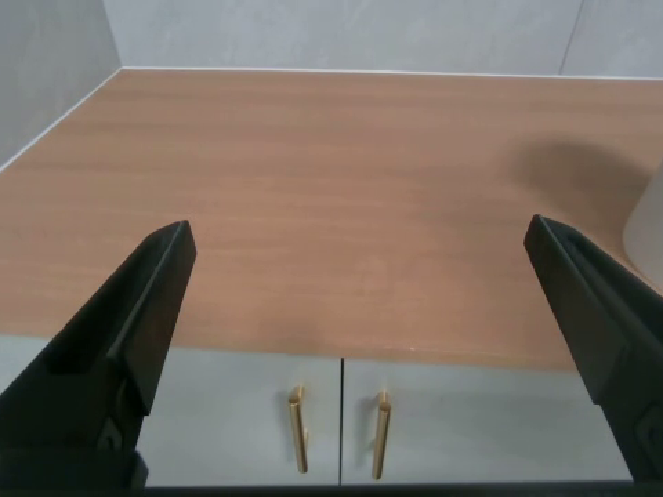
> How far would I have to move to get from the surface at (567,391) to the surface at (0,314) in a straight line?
48.8 centimeters.
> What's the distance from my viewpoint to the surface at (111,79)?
78.9 centimeters.
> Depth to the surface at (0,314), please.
38.3 centimeters.
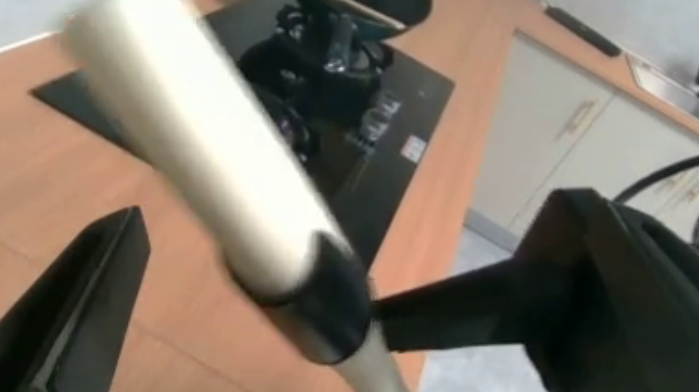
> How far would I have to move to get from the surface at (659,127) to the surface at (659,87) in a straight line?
15.2 centimeters.
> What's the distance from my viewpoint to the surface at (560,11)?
193.4 centimeters.
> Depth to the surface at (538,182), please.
204.5 centimeters.
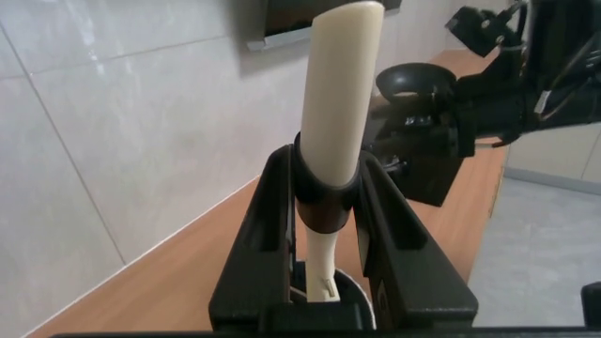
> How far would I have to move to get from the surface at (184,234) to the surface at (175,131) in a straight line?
24.4 centimeters.
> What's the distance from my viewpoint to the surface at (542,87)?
28.9 centimeters.
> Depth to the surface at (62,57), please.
50.4 centimeters.
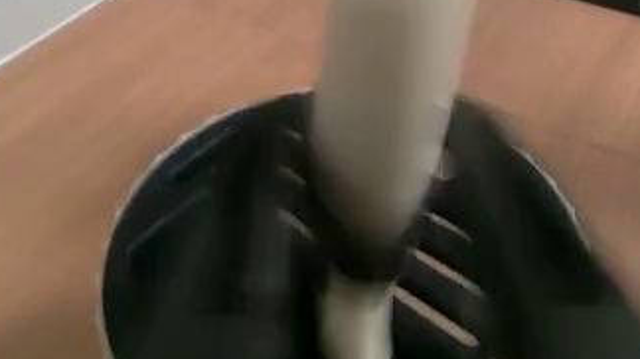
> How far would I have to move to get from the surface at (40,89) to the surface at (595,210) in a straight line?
48.2 centimeters.
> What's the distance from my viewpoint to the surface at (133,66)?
60.5 centimeters.
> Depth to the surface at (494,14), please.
64.0 centimeters.
